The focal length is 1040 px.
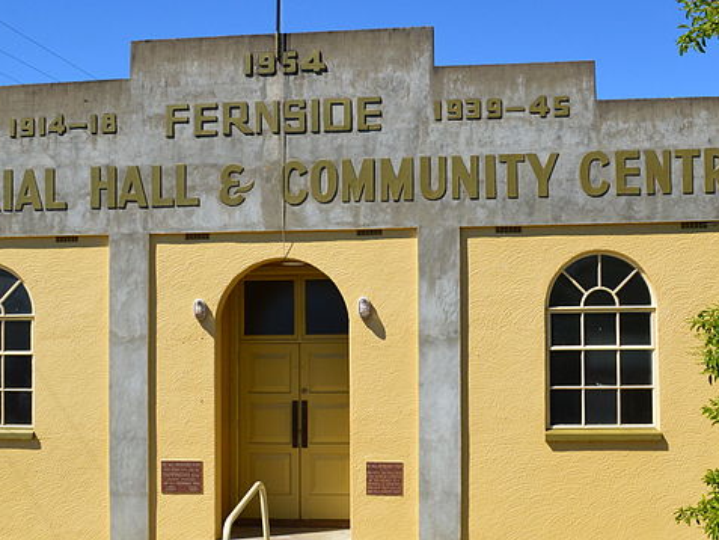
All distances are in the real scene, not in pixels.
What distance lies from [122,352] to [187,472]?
55.1 inches

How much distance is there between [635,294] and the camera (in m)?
10.3

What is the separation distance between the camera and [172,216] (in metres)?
10.8

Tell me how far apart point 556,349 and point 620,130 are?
7.36 feet

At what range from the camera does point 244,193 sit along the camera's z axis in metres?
10.6

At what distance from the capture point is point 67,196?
35.9 feet

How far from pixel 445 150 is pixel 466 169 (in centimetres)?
29

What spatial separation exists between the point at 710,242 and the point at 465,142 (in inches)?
102

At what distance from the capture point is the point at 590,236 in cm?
1026

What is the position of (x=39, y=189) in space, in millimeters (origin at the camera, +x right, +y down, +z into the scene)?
(-3373, -852, 10995)

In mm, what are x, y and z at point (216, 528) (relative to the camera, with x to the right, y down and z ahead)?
(-1440, 2599, 10493)

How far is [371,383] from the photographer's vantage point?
10.4 m

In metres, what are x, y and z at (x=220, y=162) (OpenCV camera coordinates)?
(-1.43, -1.11, 10.72)

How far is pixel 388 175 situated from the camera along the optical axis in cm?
1048

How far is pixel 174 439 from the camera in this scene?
418 inches

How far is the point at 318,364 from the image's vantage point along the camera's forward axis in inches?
458

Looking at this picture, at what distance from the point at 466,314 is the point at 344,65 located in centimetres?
281

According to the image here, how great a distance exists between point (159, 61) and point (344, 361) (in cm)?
380
